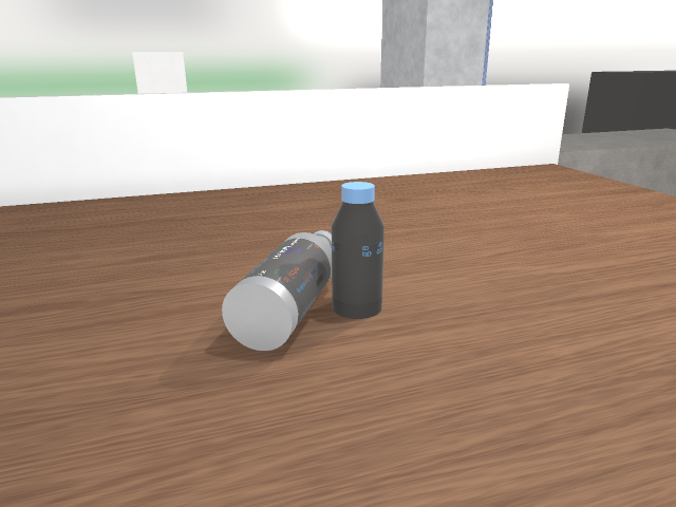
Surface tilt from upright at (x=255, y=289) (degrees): 1°
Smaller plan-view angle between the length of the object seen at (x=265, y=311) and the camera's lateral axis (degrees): 75°
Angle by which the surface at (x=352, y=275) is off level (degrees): 90°
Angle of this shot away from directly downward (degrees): 69°
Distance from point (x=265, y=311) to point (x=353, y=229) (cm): 11cm
